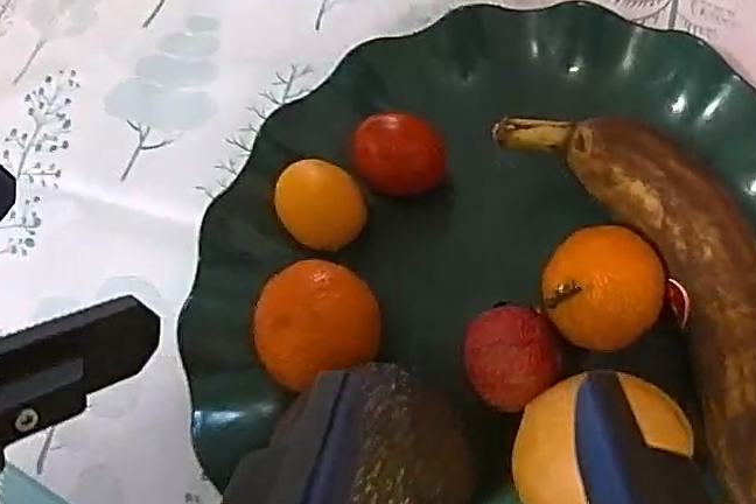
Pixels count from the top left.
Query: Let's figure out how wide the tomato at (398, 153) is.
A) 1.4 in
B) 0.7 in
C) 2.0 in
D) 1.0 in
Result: A)
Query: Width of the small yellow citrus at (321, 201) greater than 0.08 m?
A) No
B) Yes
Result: A)
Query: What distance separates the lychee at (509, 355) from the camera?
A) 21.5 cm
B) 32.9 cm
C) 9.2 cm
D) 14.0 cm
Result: A)
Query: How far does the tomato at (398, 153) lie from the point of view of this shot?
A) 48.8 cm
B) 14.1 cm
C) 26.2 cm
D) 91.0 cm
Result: C)
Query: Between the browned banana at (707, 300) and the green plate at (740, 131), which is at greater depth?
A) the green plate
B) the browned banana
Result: A)
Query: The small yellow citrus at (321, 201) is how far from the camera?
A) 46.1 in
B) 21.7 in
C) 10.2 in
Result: C)
